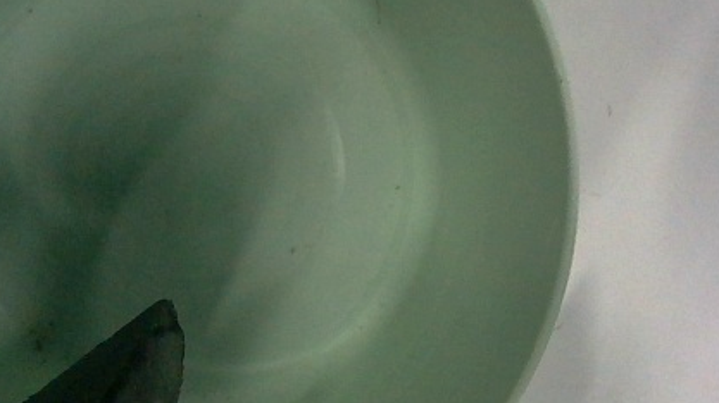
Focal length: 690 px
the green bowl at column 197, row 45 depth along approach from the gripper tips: 48 mm
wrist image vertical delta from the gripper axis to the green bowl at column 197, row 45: up by 26 mm
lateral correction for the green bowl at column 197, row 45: left by 50 mm
